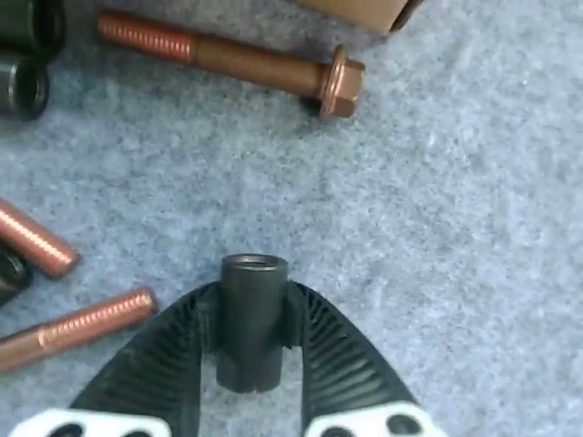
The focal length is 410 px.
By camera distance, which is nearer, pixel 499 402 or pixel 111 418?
pixel 111 418

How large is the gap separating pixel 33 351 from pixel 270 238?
78mm

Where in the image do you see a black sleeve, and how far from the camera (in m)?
(248, 338), 0.111 m

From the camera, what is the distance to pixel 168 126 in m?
0.131

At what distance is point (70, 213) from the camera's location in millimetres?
130

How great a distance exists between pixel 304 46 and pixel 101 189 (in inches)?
3.10

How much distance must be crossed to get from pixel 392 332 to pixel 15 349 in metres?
0.116

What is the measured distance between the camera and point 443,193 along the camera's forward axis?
13.5 centimetres

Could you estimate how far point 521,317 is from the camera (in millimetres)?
137

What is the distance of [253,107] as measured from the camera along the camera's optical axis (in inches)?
5.19

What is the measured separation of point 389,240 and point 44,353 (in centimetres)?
11.2

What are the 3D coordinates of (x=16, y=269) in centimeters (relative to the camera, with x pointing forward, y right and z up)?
(12.1, -8.3, -1.5)

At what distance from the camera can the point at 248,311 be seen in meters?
0.110

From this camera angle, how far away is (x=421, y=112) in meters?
0.134

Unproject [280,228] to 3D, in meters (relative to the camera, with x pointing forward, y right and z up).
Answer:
(0.133, -0.006, -0.003)

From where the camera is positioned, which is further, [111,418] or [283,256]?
[283,256]

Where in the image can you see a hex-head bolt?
(229,59)

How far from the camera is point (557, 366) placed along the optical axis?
13.8cm
